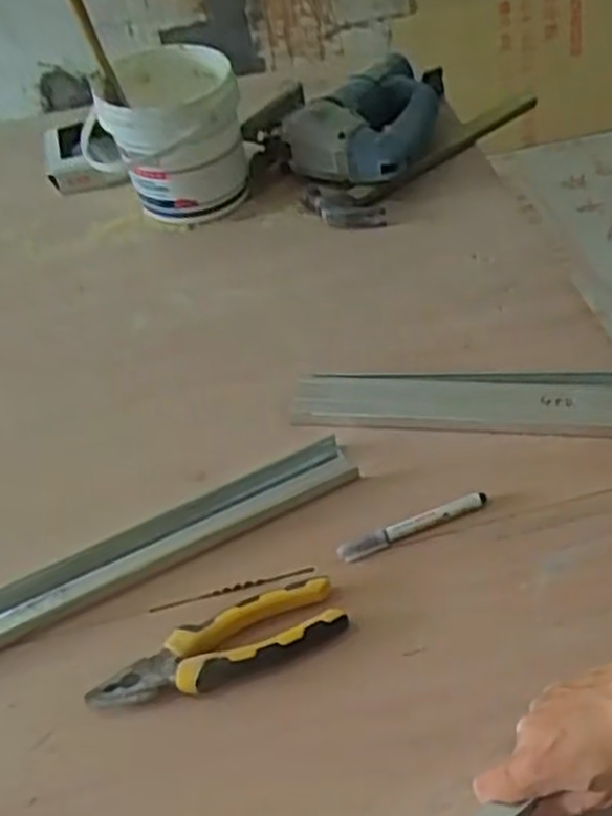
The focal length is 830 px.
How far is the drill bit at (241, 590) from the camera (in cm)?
68.3
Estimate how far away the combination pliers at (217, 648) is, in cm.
63.8
